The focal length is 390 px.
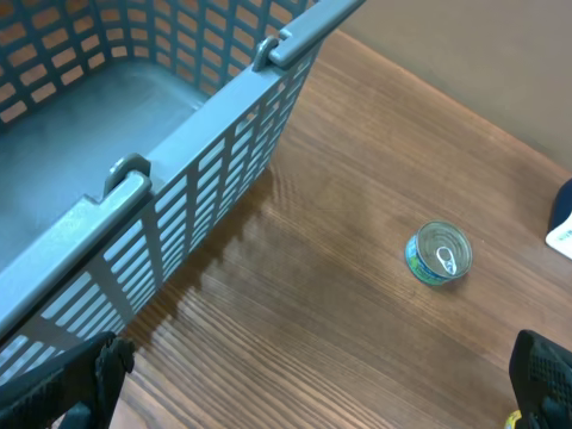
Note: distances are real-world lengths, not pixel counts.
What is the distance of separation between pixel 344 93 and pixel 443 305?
0.344 metres

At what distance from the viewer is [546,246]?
20.85 inches

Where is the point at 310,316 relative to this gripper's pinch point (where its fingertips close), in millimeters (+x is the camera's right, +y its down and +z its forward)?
(21, 78, 329)

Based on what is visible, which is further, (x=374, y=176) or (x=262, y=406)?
(x=374, y=176)

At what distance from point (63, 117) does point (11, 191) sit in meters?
0.097

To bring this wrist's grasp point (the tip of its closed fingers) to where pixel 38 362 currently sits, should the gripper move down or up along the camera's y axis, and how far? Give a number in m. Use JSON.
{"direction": "down", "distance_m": 0.046}

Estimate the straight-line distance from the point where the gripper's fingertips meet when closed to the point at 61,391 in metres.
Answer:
0.053

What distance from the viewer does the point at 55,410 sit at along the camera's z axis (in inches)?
2.97

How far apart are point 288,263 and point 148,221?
24.5 cm

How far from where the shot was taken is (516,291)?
48.5cm

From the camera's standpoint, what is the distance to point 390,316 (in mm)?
440

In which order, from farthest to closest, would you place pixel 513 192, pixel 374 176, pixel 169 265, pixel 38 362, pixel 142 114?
1. pixel 513 192
2. pixel 374 176
3. pixel 142 114
4. pixel 169 265
5. pixel 38 362

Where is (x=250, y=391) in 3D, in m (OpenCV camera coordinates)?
(-0.033, 0.173, 0.380)

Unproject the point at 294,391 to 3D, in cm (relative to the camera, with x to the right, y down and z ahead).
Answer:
(1.0, 17.7, 38.6)

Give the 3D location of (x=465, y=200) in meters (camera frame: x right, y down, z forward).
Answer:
(0.261, -0.020, 0.540)

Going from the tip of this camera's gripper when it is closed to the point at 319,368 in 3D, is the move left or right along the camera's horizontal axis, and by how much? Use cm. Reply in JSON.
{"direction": "right", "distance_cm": 2.9}

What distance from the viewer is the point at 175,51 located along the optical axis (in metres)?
0.462

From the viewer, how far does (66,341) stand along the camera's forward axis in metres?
0.235

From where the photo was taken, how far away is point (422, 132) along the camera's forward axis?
1.928 ft

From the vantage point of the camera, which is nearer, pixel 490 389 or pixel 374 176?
pixel 490 389

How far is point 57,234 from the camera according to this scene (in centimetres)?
13.6

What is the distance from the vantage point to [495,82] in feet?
1.965

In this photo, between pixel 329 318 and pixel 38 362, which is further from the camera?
pixel 329 318

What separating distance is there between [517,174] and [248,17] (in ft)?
1.551

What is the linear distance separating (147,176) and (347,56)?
559 millimetres

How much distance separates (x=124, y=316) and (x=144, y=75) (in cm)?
31.0

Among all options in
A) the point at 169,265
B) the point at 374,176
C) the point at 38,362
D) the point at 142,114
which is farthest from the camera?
the point at 374,176
